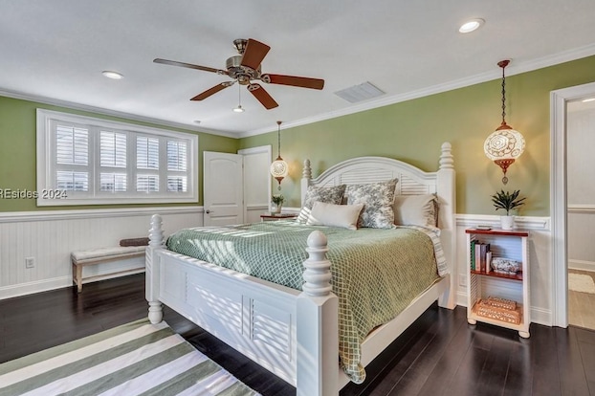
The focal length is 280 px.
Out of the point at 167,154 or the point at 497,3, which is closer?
the point at 497,3

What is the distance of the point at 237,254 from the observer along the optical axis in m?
1.94

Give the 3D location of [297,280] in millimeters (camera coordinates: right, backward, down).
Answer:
(2, -1548, 449)

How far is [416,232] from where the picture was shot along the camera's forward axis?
2608mm

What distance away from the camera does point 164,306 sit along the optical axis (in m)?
3.02

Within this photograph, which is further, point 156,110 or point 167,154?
point 167,154

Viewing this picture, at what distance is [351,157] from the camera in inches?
157

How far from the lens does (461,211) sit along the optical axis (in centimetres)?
303

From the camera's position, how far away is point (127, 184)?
429 cm

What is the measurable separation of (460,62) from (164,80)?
9.53 feet

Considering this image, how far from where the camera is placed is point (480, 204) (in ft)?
9.56

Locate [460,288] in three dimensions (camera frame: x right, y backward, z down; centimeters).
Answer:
(173, -301, 96)

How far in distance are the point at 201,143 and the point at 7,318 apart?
11.1 ft

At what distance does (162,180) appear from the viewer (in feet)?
15.3

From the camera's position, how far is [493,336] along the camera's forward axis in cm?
236

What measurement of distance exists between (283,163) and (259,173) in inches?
53.8

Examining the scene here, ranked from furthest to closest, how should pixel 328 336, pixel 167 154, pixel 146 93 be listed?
pixel 167 154, pixel 146 93, pixel 328 336

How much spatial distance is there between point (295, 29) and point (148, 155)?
3.45 metres

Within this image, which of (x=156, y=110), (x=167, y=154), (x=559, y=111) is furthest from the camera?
(x=167, y=154)

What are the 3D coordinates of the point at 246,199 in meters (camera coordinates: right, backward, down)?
(-1.03, -5.71, 0.03)

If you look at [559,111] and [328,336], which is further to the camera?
[559,111]

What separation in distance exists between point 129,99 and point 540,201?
4613mm

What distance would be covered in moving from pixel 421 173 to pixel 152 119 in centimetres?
400
